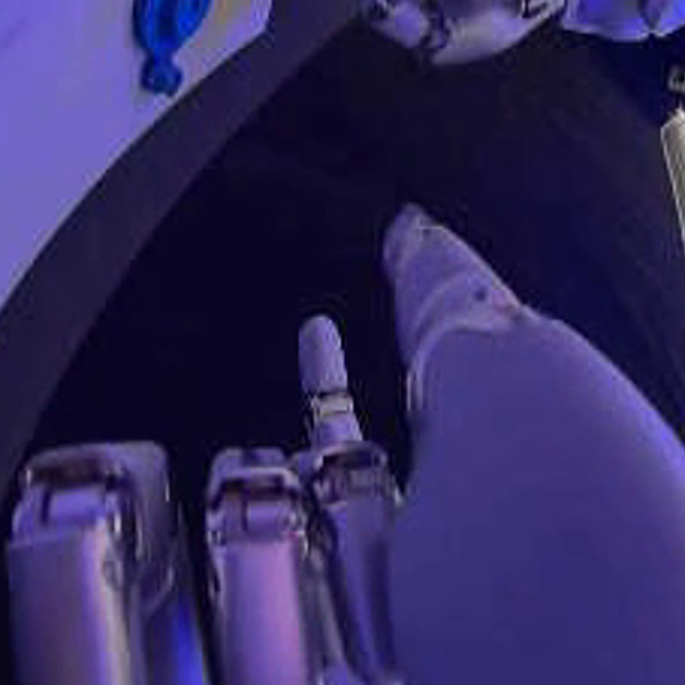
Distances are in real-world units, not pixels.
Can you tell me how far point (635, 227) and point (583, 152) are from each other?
31.4 cm

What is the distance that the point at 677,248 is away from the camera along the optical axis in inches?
55.50

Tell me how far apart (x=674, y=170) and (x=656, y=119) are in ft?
1.798

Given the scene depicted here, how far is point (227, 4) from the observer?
0.272m

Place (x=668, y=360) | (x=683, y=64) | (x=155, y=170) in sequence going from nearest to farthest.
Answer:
(x=155, y=170) → (x=668, y=360) → (x=683, y=64)

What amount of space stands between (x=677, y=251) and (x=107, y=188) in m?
1.993

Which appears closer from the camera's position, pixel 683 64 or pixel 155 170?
pixel 155 170

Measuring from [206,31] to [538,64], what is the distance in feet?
5.673

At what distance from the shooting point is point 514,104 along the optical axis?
1266 millimetres

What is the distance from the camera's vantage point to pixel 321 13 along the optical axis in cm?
47.9

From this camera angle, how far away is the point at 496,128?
45.59 inches

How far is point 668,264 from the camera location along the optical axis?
131.0cm

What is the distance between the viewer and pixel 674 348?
1.113m

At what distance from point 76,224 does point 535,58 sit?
185.9 cm

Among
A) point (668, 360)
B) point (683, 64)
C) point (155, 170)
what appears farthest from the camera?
point (683, 64)

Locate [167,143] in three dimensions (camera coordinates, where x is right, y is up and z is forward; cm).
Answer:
(-14.8, 13.3, 31.9)

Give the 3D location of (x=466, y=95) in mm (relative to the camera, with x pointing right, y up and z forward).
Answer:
(359, 634, 1168)

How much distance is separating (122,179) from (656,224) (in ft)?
6.188

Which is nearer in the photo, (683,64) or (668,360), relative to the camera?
(668,360)

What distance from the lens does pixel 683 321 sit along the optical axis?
120.6cm

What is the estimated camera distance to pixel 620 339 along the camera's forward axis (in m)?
1.006

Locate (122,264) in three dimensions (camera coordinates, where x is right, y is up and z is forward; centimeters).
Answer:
(-19.4, 5.8, 33.8)
